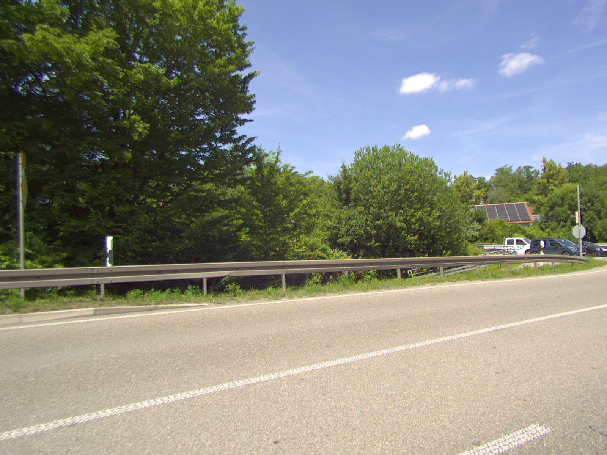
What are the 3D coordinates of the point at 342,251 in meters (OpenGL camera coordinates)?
(2.18, -1.30, -20.66)

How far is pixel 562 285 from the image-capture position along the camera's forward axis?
1050cm

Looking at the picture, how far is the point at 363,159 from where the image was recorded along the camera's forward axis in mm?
23144

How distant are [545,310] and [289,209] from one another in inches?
342

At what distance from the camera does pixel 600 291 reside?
31.0 ft

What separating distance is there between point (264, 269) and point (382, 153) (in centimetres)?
1711

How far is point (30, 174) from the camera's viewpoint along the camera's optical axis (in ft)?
28.9

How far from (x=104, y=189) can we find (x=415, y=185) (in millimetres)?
16398

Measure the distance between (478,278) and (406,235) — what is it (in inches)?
382

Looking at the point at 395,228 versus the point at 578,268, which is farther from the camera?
the point at 395,228

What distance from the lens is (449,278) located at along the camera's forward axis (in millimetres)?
11610

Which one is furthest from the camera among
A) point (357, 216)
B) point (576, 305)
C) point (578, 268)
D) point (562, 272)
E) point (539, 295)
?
point (357, 216)

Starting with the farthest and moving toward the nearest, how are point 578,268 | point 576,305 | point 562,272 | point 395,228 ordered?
point 395,228 → point 578,268 → point 562,272 → point 576,305

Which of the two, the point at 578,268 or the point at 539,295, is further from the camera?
the point at 578,268

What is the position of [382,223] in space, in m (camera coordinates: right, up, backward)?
(4.44, 0.21, -20.67)

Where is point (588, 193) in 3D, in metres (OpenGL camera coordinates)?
(43.83, 5.02, -56.22)

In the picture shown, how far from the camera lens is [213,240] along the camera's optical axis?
11916 mm

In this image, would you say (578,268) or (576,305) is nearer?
(576,305)

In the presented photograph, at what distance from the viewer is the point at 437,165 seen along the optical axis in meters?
22.2

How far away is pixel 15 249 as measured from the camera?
787cm

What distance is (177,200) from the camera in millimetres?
10932

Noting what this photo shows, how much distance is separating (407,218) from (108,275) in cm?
1798

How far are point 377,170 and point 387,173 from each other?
1143 mm
